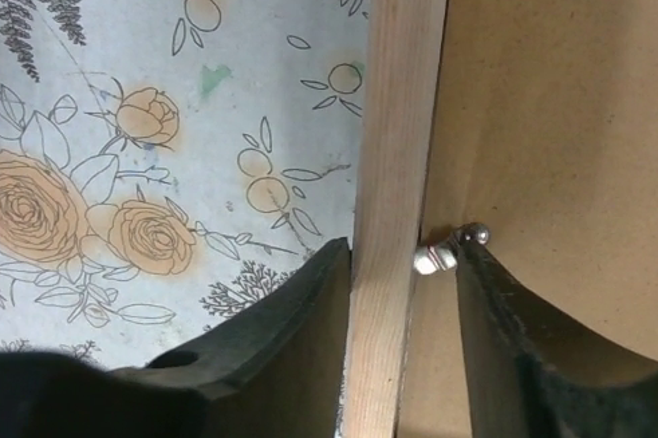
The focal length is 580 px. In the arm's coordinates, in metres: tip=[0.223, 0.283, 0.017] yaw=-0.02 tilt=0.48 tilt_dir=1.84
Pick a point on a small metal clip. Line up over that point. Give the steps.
Small metal clip: pixel (434, 259)
Where the gripper would land: (403, 253)
Gap right in the image ~ 0.008 m
Gap up in the image ~ -0.001 m
Image right, in the arm's axes = (cos(yaw), sin(yaw)) = (cos(-0.02), sin(-0.02)) = (1.000, -0.020)
Image up, in the arm's axes = (-sin(yaw), cos(yaw)) = (0.020, 1.000)
Move = gap right * image right + gap up * image up = 0.008 * (1.000, -0.020) + (-0.001) * (0.020, 1.000) = (0.008, -0.001) m
New position = tip + move = (0.223, 0.283) + (0.008, -0.001) = (0.231, 0.282) m
Distance to move = sqrt(0.008**2 + (-0.001)**2) = 0.008 m
Lined up already (within 0.02 m)? 0.008 < 0.02, so yes
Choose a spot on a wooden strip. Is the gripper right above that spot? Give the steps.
Wooden strip: pixel (394, 34)
Where the gripper would land: (403, 253)
Gap right in the image ~ 0.000 m
Gap up in the image ~ 0.056 m
Image right, in the arm's axes = (cos(yaw), sin(yaw)) = (cos(-0.02), sin(-0.02)) = (1.000, -0.020)
Image up, in the arm's axes = (-sin(yaw), cos(yaw)) = (0.020, 1.000)
Move = gap right * image right + gap up * image up = 0.000 * (1.000, -0.020) + 0.056 * (0.020, 1.000) = (0.001, 0.056) m
New position = tip + move = (0.223, 0.283) + (0.001, 0.056) = (0.224, 0.339) m
Distance to move = sqrt(0.001**2 + 0.056**2) = 0.056 m
Lined up (within 0.02 m)? 0.056 >= 0.02, so no
